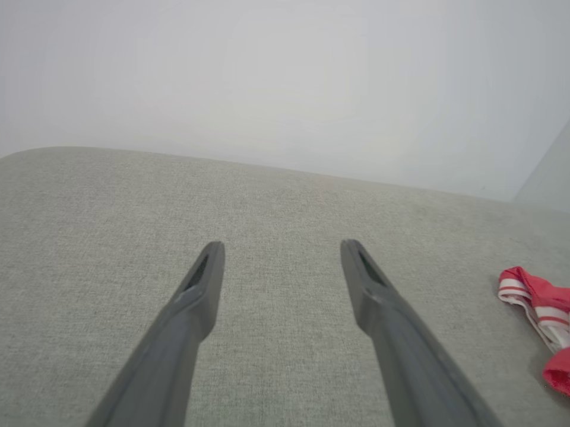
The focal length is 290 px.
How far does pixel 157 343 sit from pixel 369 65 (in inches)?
22.70

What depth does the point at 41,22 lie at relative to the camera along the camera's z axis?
17.10 inches

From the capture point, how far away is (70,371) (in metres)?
0.172

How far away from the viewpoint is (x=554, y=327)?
0.242 meters

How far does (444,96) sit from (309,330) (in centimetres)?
56.4

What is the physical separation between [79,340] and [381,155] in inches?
23.79

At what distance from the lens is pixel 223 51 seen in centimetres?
48.8

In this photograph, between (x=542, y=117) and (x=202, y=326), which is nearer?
(x=202, y=326)

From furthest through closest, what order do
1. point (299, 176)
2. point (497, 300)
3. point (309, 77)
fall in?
point (309, 77) → point (299, 176) → point (497, 300)

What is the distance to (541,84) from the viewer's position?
0.581m

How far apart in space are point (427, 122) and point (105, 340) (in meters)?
0.645

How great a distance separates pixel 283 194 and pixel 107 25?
401mm

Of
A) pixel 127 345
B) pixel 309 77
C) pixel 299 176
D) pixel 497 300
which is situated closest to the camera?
pixel 127 345

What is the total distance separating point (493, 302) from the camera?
0.275m

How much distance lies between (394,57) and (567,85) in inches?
15.78

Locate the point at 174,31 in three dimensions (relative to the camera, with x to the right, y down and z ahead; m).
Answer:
(-0.180, -0.297, 0.461)

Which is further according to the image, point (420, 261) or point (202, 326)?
point (420, 261)

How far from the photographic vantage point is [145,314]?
8.20 inches

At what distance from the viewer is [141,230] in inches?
10.79

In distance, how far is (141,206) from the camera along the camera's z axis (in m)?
0.305

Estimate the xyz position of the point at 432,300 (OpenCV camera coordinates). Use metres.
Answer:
(0.130, 0.078, 0.264)

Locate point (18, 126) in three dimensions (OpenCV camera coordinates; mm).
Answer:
(-503, -164, 528)

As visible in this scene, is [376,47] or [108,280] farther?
[376,47]
